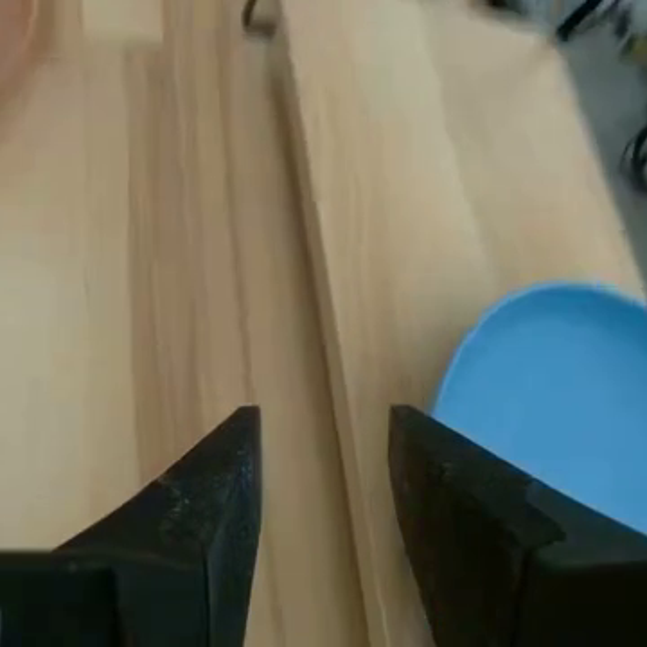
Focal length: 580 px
Gripper needs to go left or right to reach the blue plate at (586,392)?

right

What's the remaining forward stroke to the blue plate at (586,392) (cm)? Digits only.

12.7

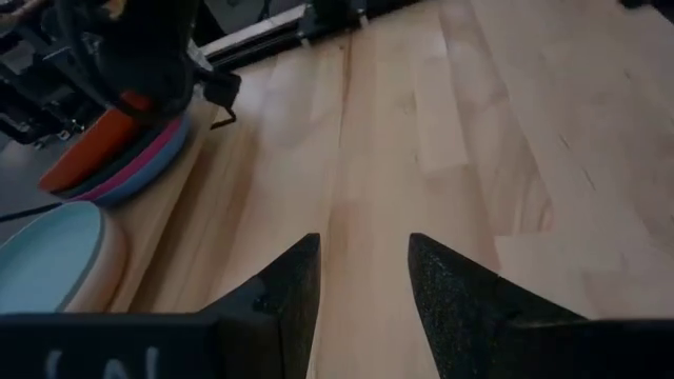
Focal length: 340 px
Gripper needs to go left or right to reach the blue plate at (50,252)?

left

What's the remaining forward stroke to the blue plate at (50,252) (cm)? Digits only.

22.7

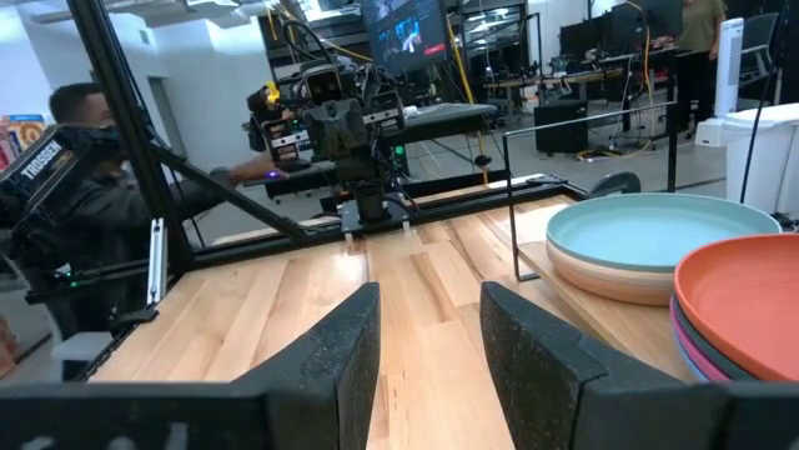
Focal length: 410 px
Gripper needs to go left or right to reach the blue plate at (631,231)?

right

What's the remaining forward stroke to the blue plate at (631,231) (cm)? Digits only.

29.4

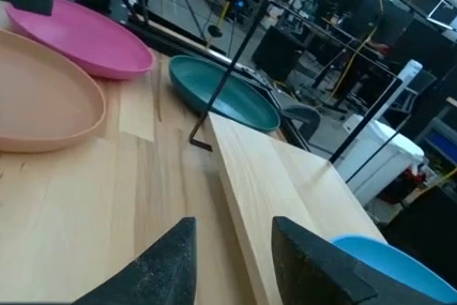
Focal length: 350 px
Gripper needs to go left or right to reach the peach-tan plate at (13,102)?

left

What's the remaining forward stroke to the peach-tan plate at (13,102) (cm)? Digits only.

21.9

